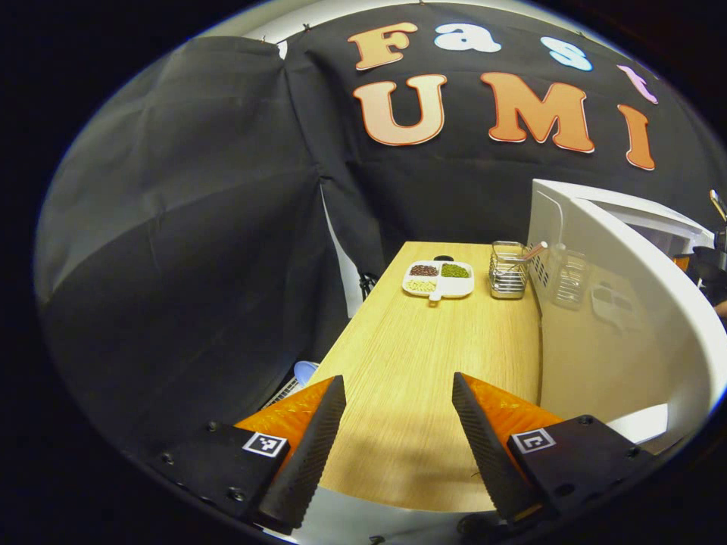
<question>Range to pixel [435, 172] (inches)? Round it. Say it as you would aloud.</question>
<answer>thirty inches</answer>
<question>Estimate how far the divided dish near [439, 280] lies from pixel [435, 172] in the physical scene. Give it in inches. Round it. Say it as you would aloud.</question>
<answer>nineteen inches</answer>
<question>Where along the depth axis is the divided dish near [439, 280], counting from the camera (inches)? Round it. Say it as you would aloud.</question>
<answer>twenty-two inches</answer>
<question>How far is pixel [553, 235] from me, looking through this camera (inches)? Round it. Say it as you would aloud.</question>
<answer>thirteen inches</answer>
